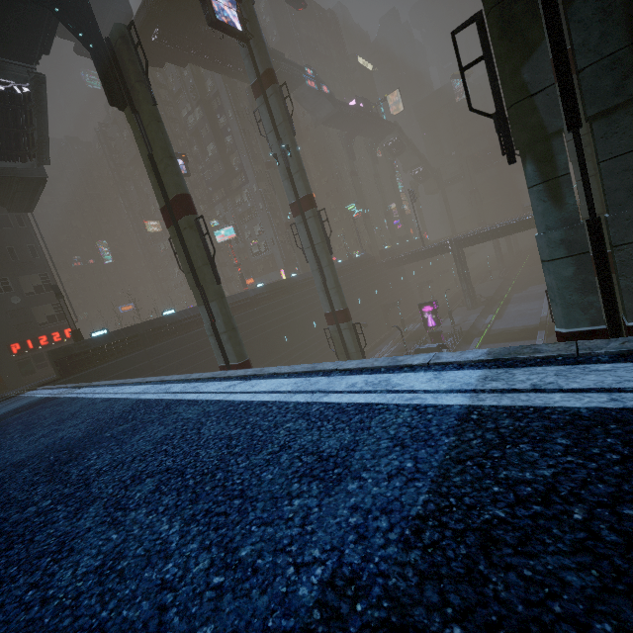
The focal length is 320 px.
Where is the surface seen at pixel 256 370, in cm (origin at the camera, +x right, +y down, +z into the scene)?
(-104, 94, 551)

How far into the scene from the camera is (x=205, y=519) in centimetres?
205

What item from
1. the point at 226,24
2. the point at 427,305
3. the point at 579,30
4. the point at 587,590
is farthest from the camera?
the point at 427,305

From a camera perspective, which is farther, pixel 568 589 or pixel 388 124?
pixel 388 124

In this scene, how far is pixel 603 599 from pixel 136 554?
2284 mm

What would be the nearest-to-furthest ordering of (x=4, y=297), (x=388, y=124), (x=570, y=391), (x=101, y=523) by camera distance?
(x=570, y=391)
(x=101, y=523)
(x=4, y=297)
(x=388, y=124)

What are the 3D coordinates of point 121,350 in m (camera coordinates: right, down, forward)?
(-15.29, 2.67, 24.77)

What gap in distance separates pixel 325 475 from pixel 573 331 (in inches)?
323

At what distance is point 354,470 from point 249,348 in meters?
32.3

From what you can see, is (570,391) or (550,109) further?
(550,109)

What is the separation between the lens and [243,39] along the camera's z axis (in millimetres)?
21641

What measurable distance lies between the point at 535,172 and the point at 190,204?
14487 millimetres

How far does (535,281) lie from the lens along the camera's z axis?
204 feet

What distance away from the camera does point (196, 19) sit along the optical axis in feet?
104

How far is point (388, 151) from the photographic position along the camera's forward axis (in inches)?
2968

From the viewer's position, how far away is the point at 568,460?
1598mm

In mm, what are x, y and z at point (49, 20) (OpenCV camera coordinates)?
(-13087, -14544, 15539)

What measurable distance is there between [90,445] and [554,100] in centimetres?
1053

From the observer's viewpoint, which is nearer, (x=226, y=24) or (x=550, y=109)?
(x=550, y=109)

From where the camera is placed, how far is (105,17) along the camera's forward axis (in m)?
28.4

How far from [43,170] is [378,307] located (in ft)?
148

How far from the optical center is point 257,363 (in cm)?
3394

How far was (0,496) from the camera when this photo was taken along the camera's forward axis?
11.8 ft
